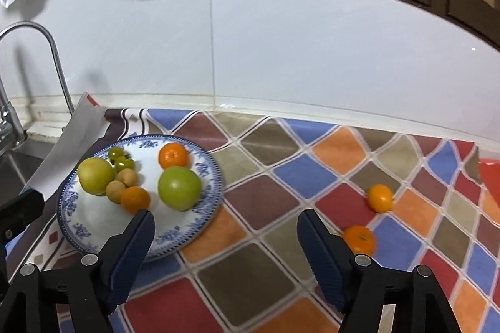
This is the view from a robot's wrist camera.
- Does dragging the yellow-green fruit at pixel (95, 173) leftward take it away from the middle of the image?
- Yes
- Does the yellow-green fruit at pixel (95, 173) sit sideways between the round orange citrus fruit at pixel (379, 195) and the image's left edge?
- Yes
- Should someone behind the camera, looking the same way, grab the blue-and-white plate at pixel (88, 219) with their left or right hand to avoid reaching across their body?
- Left
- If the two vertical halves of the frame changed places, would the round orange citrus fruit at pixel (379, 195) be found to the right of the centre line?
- No
